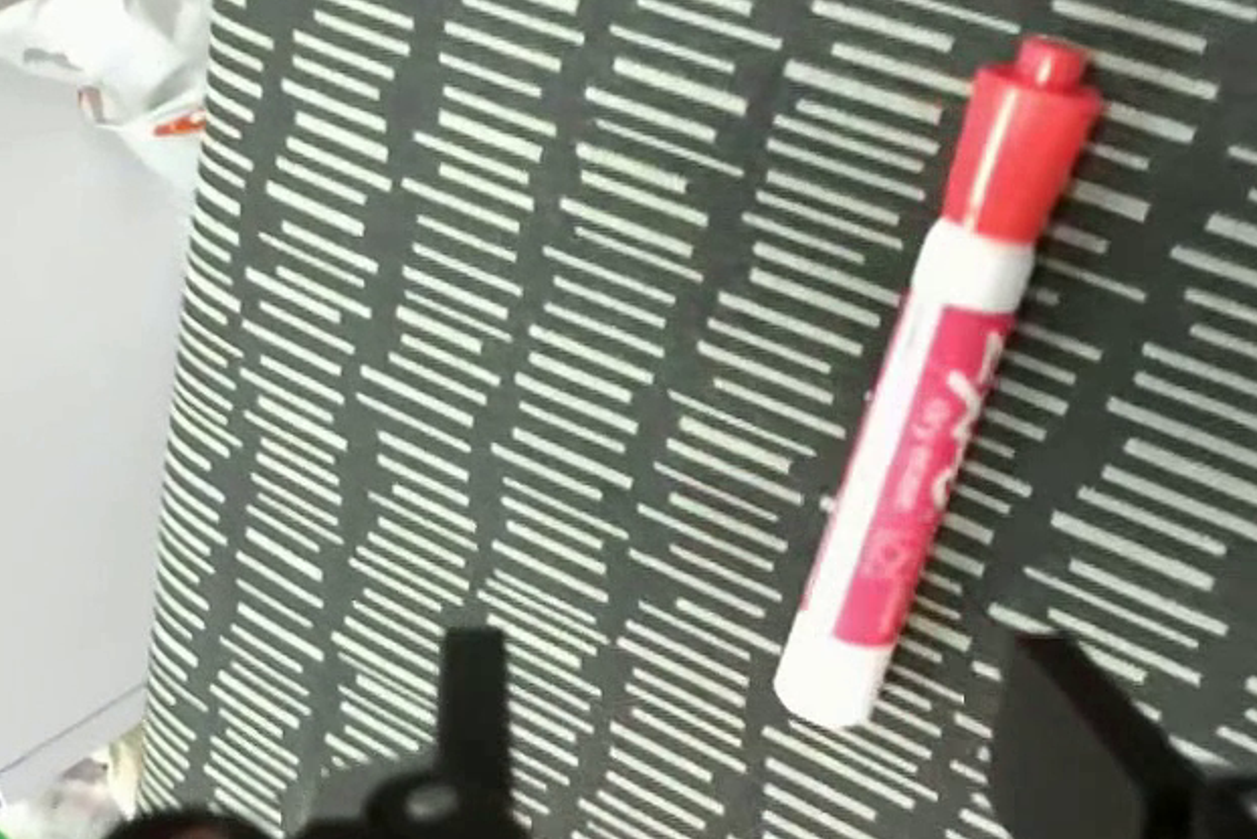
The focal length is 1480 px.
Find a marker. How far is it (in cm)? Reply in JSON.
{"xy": [1035, 108], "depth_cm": 21.7}
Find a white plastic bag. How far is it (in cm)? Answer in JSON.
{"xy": [91, 13], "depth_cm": 72.3}
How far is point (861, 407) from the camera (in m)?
0.26
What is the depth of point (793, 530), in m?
0.27
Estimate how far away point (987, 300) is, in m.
0.23
